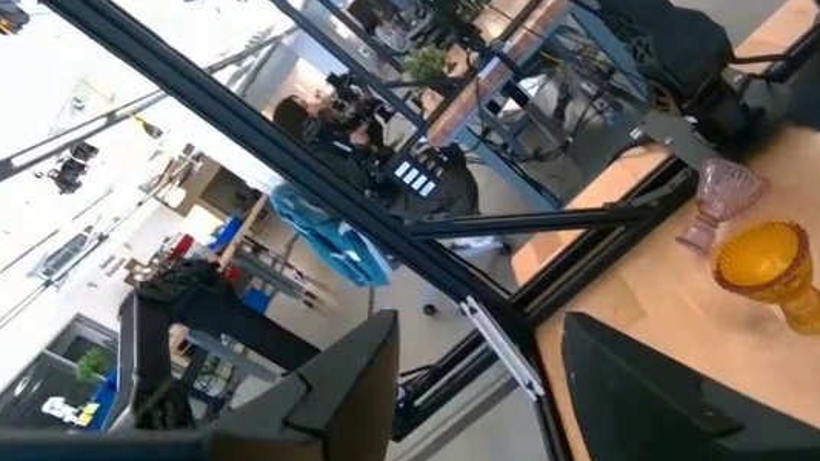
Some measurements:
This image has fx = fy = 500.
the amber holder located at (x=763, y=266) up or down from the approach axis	down
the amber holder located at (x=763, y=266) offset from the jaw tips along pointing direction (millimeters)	242
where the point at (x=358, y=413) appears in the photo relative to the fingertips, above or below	below
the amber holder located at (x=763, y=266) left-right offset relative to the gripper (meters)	right by 0.227
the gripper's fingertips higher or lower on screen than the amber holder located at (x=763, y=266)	lower
